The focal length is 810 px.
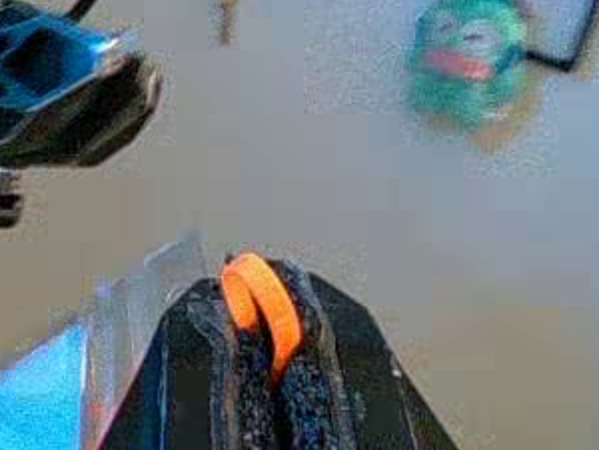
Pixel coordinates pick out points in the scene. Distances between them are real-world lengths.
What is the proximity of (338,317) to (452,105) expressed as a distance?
20.67 inches

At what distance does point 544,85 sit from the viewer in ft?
1.877

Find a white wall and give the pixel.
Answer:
[336, 213]

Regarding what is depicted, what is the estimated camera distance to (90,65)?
140 mm

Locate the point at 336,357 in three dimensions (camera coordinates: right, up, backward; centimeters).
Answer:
(0.3, -1.4, -8.7)

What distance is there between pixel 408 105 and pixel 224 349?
0.550 m

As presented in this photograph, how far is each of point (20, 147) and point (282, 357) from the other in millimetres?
95

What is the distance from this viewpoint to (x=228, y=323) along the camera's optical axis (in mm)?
89

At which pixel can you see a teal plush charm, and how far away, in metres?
(466, 57), 0.590 metres

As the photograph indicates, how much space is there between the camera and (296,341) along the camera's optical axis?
0.088 metres

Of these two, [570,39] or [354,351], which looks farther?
[570,39]

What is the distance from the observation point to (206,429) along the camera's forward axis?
7.5 centimetres

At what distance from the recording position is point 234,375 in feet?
0.270

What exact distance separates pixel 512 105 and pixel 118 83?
0.467 m

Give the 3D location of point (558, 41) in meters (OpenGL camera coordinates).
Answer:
(0.167, 0.122, -0.563)

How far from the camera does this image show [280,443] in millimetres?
80

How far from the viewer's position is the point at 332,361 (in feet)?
0.283
